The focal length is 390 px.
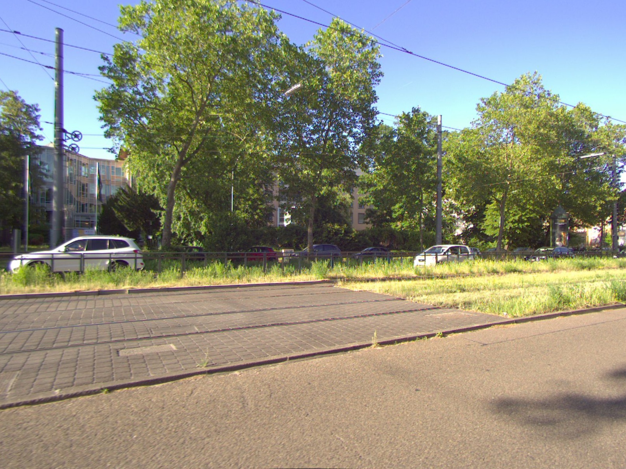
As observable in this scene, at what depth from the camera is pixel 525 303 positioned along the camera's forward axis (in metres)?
7.82

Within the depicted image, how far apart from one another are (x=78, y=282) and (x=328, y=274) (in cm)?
750

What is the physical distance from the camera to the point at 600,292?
9227 millimetres

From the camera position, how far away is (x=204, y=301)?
828 cm

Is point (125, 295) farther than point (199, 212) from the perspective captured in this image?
No

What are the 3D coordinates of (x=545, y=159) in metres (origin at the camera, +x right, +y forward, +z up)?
(21.17, 35.21, 6.56)

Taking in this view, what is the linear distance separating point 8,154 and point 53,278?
3658cm

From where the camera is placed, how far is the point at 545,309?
25.6 ft

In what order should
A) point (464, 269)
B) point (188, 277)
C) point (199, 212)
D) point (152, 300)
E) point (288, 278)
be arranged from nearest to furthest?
1. point (152, 300)
2. point (188, 277)
3. point (288, 278)
4. point (464, 269)
5. point (199, 212)

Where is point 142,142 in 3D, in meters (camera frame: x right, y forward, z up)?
(-9.98, 22.48, 5.19)

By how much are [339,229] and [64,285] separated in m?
36.5

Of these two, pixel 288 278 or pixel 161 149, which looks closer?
pixel 288 278

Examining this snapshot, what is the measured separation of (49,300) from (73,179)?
6982cm

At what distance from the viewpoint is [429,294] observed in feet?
31.3

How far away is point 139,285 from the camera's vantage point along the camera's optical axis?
10210mm

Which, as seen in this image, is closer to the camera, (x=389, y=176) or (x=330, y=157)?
(x=330, y=157)

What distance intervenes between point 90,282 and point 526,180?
1430 inches

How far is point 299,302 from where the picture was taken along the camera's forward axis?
8.43 metres

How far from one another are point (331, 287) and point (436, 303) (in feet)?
11.2

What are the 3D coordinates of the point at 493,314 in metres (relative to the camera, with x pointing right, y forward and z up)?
(3.40, 7.25, -1.44)

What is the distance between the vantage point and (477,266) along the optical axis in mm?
17398

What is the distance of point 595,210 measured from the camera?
41992 millimetres

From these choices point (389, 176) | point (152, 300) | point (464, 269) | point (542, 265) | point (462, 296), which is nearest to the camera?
point (152, 300)
